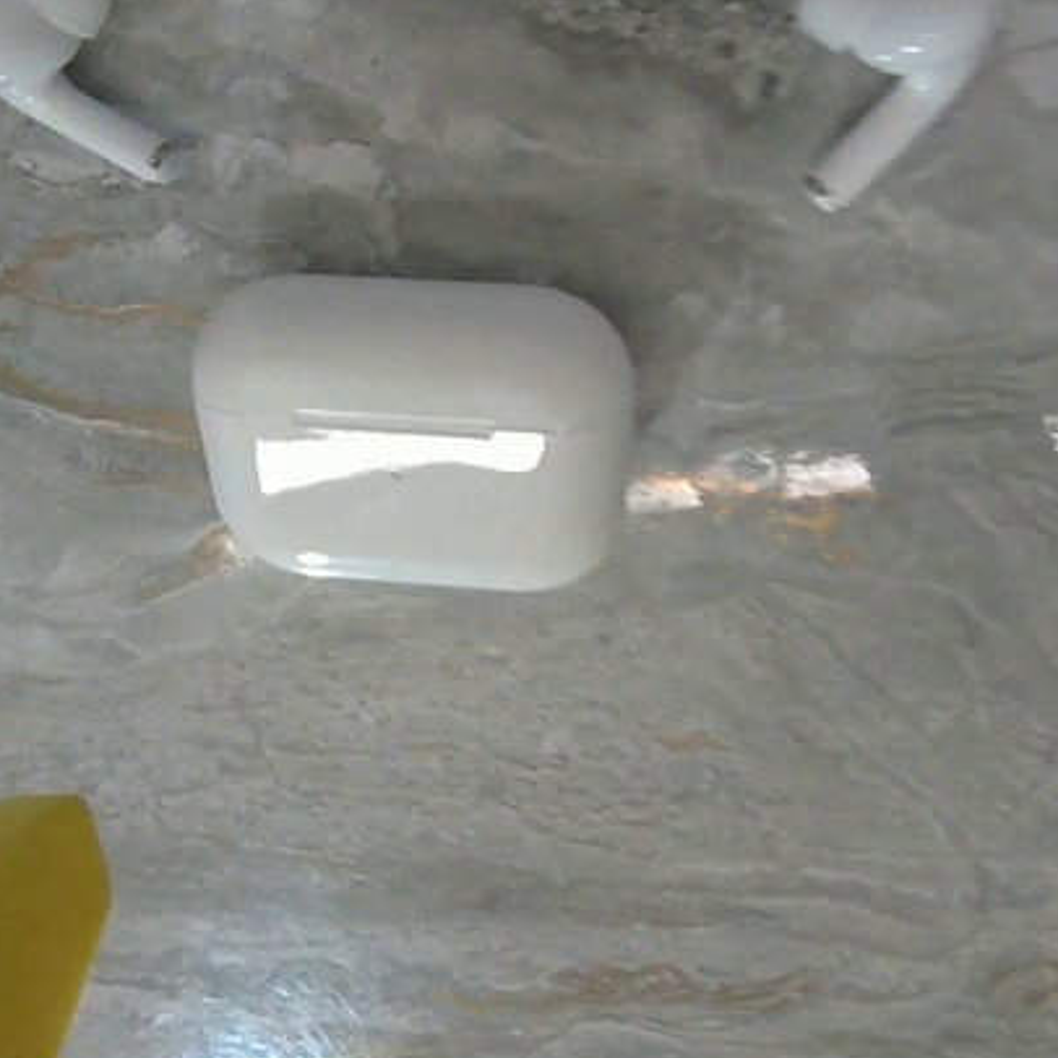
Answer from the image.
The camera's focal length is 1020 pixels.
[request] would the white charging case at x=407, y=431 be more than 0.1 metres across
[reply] No
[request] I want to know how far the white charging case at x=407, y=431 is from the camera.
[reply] 0.132 metres
